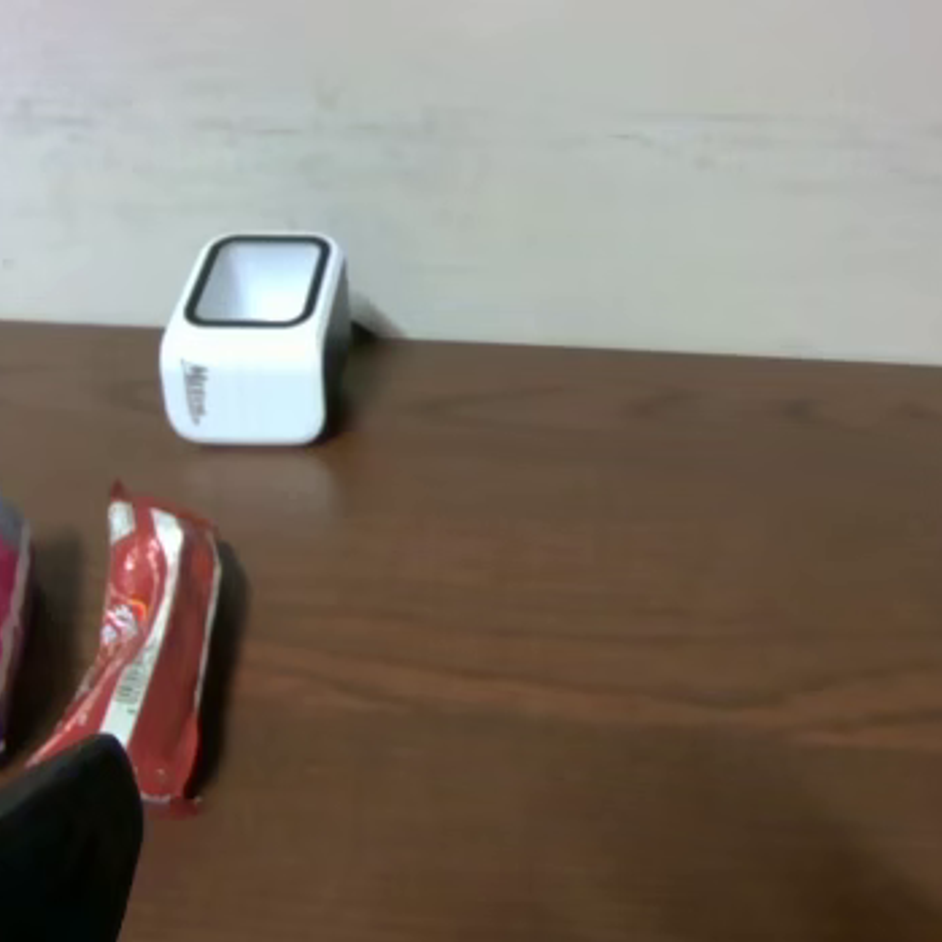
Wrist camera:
Operator: Suppose a grasp at the current spot misses the white desktop scanner. Seen from the camera, which side of the empty grasp is the white desktop scanner on, right or left?
Robot: left
Operator: Were the photo printed and hung upside down on a wall, which of the red wrapper or the white desktop scanner would be seen nearer the ceiling?
Robot: the red wrapper
Operator: Using a heat-style depth colormap where near is light and far is dark, would the white desktop scanner or the red wrapper be the lighter patch? Answer the white desktop scanner or the red wrapper.
Robot: the red wrapper
Operator: If depth keying removed only the more distant of the red wrapper and the white desktop scanner, would the white desktop scanner disappear from the picture?
Robot: yes
Operator: Someone sees this photo reflected in a mirror. Which half, left or right, should they look at to find the white desktop scanner?
Robot: right
